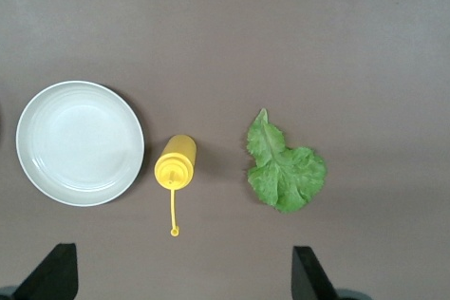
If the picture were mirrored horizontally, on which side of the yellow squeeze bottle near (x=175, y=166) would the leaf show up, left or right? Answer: Left.
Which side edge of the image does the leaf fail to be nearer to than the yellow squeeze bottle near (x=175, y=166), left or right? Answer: Left.
